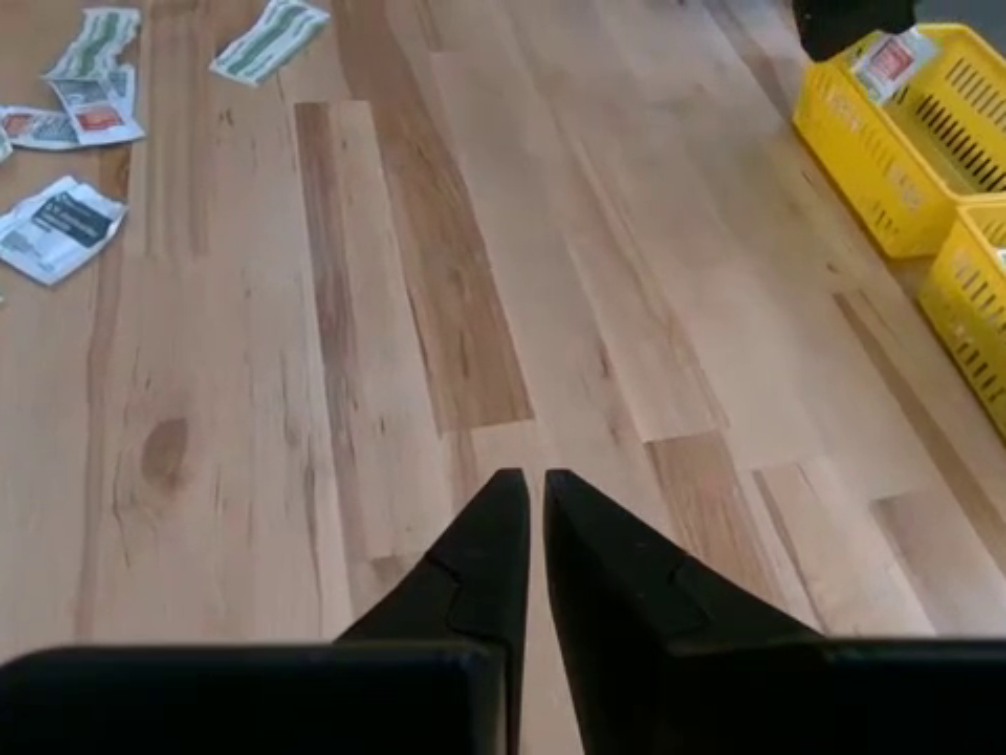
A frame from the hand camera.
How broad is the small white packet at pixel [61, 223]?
0.056 m
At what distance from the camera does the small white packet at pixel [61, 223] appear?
0.326 m
